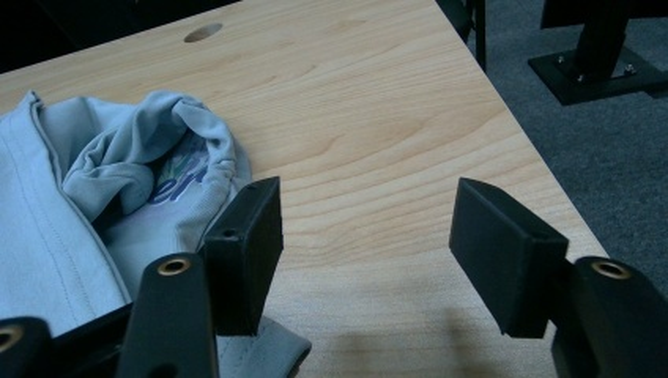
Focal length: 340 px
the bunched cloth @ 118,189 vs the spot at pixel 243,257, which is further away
The bunched cloth @ 118,189.
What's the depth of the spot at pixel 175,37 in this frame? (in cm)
Roughly 42 cm.
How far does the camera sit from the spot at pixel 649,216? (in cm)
Roughly 79 cm.
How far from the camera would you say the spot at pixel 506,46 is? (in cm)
Roughly 142 cm.
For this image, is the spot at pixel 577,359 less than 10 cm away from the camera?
Yes.
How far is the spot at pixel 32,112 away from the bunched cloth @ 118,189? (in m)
Roughly 0.10 m.
